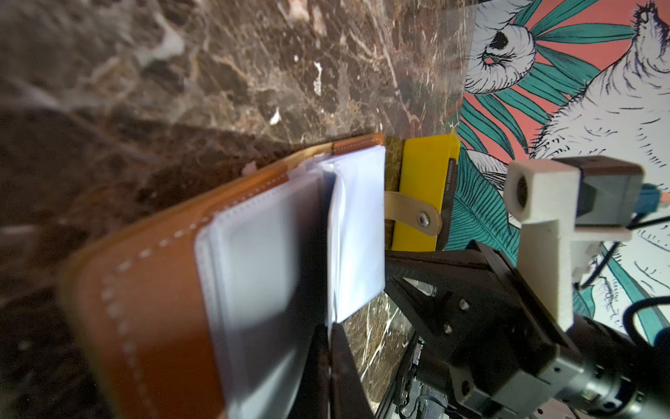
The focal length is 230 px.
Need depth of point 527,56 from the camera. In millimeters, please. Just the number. 573
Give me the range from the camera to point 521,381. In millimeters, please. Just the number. 125
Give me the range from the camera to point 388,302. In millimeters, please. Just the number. 265
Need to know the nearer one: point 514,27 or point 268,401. point 268,401
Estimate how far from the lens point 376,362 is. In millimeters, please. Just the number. 260
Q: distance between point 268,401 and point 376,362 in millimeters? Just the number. 213
